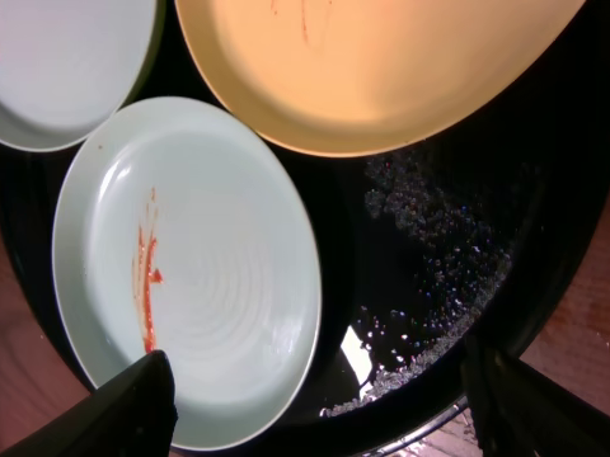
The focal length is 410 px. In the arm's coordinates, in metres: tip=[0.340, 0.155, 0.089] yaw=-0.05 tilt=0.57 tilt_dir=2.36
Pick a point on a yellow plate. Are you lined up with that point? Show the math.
Yellow plate: at (350, 76)
Going straight down, the gripper lands at: (403, 293)
Offset right in the image: about -0.022 m
Offset up in the image: about 0.093 m
Image right, in the arm's axes = (cos(yaw), sin(yaw)) = (cos(-0.05), sin(-0.05)) = (0.999, -0.050)
Image up, in the arm's axes = (-sin(yaw), cos(yaw)) = (0.050, 0.999)
Move = offset right * image right + offset up * image up = -0.022 * (0.999, -0.050) + 0.093 * (0.050, 0.999) = (-0.017, 0.094) m
Target = tip + move = (0.340, 0.155) + (-0.017, 0.094) = (0.323, 0.249) m
Distance to move = sqrt((-0.017)^2 + 0.094^2) = 0.096 m
Lined up (within 0.02 m)? 0.096 >= 0.02, so no
